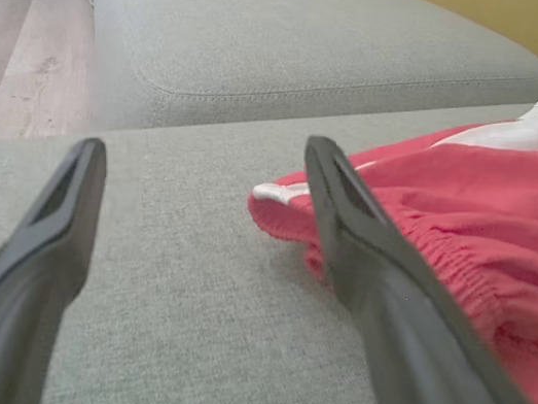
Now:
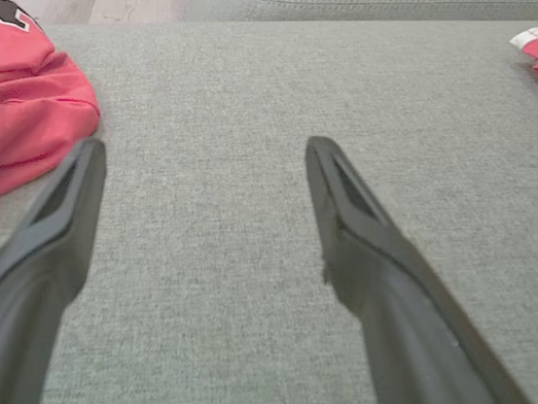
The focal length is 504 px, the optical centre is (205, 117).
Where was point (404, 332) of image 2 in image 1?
on the gripper
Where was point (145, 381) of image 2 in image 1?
out of view
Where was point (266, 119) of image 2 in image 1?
[159, 304]
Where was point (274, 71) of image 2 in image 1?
[172, 218]
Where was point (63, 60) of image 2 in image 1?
out of view
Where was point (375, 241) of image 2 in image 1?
on the gripper
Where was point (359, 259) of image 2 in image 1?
on the gripper
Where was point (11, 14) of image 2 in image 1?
out of view
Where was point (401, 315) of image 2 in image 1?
on the gripper
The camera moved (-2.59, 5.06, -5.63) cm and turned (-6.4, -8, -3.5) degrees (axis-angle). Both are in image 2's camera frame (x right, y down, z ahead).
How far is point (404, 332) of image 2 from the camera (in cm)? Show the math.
In image 1: it moves with the camera, so can't triangulate
Depth ≈ 6.6 cm
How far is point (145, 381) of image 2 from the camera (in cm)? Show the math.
In image 1: out of view, so can't triangulate
Depth ≈ 15.2 cm
